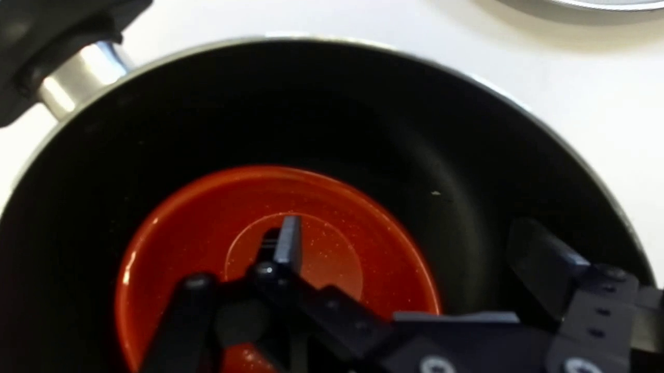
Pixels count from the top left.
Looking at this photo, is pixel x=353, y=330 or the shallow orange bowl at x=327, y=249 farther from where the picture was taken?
The shallow orange bowl at x=327, y=249.
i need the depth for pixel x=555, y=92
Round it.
21 cm.
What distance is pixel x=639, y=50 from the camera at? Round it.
20 cm.
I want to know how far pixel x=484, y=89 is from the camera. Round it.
10 cm.
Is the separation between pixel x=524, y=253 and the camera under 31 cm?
Yes.
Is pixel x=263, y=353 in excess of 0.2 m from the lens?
No.
